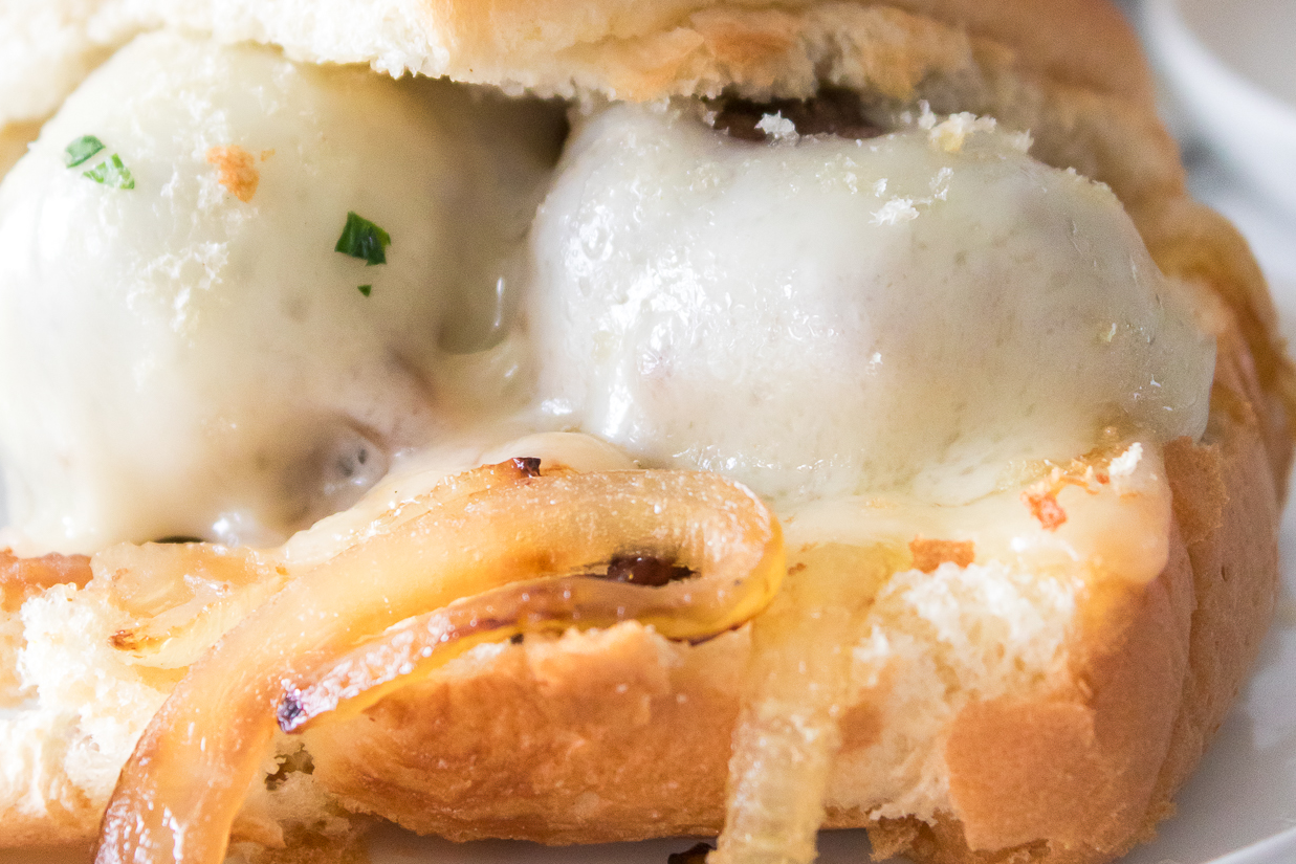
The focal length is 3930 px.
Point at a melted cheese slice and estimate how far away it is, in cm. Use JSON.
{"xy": [854, 310], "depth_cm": 25.6}
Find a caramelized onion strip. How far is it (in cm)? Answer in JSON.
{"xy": [364, 606], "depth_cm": 24.7}
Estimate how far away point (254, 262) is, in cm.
26.6
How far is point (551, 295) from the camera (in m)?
0.267
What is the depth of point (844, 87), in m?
0.277
